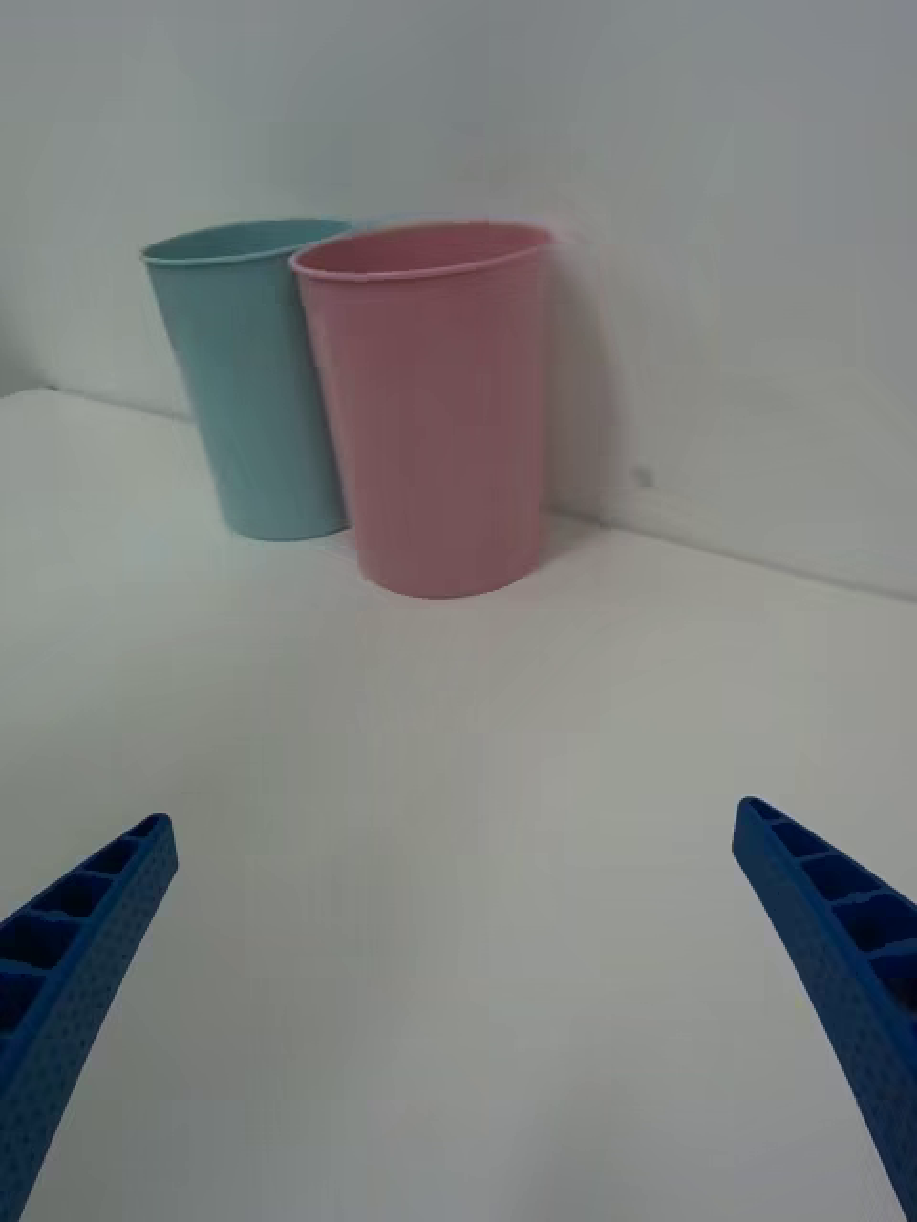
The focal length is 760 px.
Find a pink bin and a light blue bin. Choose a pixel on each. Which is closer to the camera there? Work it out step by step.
Pink bin: at (430, 371), depth ≈ 44.5 cm
Light blue bin: at (234, 316), depth ≈ 52.0 cm
Compare the depths: 44.5 < 52.0
Closer: pink bin
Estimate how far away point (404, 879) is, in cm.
35.4
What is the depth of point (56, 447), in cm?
85.7
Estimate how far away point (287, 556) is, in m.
0.609
